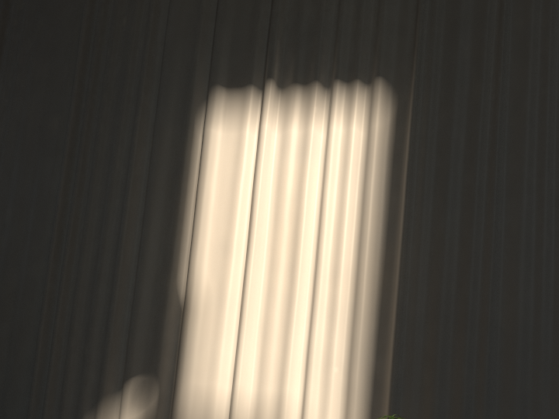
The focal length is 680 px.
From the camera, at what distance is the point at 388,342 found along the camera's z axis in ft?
18.9

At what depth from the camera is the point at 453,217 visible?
5927 millimetres

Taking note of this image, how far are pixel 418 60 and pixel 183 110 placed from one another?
2.28 m

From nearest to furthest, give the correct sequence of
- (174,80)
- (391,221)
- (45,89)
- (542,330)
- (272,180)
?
(542,330)
(391,221)
(272,180)
(174,80)
(45,89)

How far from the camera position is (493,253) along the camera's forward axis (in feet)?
18.7

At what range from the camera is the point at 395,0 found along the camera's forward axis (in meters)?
6.71

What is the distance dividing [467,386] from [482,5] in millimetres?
3323

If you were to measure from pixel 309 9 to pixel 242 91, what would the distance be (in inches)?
38.5

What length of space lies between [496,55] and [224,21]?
260cm

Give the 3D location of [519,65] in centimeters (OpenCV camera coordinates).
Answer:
(204, -119, 620)

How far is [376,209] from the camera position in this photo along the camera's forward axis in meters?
6.14

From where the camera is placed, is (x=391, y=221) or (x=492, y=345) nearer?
(x=492, y=345)

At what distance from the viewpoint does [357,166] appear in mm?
6357

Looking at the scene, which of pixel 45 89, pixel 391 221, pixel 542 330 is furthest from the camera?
pixel 45 89

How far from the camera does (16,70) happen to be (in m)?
7.74

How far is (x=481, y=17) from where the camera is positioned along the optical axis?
6.40 m

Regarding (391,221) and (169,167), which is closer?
(391,221)

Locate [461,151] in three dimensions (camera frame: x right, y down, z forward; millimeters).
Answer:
(1561, -479, 6114)

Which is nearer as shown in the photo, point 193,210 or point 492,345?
point 492,345

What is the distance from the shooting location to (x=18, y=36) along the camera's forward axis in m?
7.93

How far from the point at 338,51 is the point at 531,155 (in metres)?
2.00

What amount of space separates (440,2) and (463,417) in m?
3.67

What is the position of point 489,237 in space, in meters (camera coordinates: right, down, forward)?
(1.73, 0.24, 5.76)
